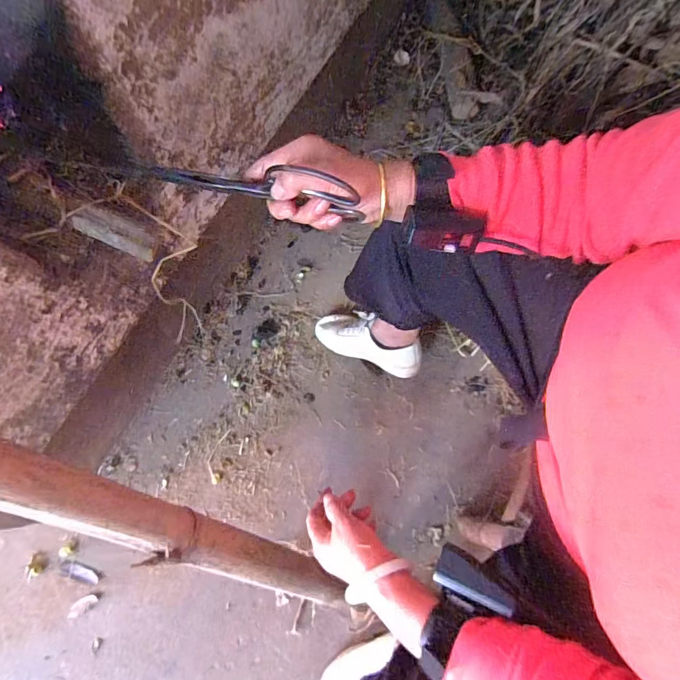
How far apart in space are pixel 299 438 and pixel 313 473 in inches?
2.85

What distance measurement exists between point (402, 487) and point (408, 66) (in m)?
1.000

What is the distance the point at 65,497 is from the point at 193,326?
53.6 cm

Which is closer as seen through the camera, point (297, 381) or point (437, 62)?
point (297, 381)

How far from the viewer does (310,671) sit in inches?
28.10

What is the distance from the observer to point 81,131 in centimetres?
45.7

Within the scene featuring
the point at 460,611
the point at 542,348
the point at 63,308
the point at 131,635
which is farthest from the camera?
the point at 131,635

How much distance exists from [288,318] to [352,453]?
0.314 meters

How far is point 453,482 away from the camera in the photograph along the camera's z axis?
81.1 centimetres

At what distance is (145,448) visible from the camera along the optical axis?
0.809m

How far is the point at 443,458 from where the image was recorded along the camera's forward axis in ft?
2.702

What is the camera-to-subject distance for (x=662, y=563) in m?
0.235

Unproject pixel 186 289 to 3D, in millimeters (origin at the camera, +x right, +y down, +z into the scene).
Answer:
(-324, -107, 864)

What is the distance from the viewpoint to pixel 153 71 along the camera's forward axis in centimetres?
47.6

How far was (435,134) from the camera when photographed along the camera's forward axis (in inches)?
37.56

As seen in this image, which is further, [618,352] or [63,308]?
[63,308]

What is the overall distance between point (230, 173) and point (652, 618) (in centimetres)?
73.2

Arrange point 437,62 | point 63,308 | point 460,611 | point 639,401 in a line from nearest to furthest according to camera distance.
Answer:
point 639,401 → point 460,611 → point 63,308 → point 437,62

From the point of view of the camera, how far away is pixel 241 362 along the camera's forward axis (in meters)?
0.854

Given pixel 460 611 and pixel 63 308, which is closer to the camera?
pixel 460 611

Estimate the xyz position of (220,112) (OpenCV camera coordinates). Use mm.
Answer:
(-177, -338, 606)

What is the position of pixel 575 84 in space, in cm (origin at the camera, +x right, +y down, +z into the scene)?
(44.7, -48.4, 77.4)

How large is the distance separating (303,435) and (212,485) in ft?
0.646
